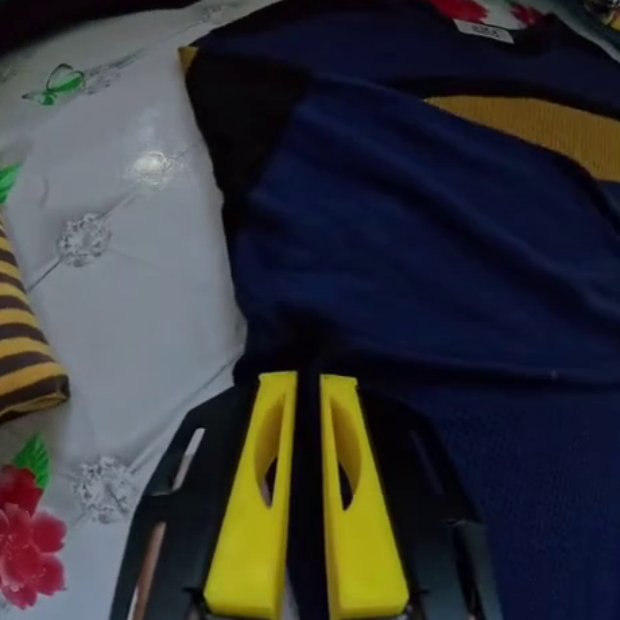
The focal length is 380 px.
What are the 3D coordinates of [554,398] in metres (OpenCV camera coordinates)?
(0.136, 0.044, 0.179)

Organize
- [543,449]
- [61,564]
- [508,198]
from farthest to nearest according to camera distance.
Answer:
[508,198] → [543,449] → [61,564]

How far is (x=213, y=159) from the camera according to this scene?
21.1cm

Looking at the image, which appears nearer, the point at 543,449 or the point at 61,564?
the point at 61,564

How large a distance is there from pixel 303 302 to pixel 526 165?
0.182 m

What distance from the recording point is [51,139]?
0.691ft

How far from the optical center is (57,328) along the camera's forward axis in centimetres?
17.3

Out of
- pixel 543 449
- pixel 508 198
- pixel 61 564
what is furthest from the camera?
pixel 508 198

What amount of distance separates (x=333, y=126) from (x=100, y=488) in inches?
9.04

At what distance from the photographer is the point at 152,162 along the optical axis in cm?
20.8

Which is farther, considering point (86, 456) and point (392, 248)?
point (392, 248)

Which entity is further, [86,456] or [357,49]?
[357,49]

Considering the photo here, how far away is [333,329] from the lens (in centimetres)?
18.5

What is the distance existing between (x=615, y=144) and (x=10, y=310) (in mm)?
440

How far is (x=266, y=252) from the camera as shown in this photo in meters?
0.192

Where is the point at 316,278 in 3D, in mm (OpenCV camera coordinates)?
(3, -16, 189)

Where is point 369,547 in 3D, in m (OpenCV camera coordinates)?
(0.012, 0.046, 0.063)

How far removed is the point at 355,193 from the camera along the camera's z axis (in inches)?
8.13

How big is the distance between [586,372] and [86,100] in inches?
14.50

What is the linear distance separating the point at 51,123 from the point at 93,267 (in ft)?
0.433

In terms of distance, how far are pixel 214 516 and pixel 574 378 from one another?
0.204m

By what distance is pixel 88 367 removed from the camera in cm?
16.8

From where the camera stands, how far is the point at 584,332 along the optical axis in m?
0.191
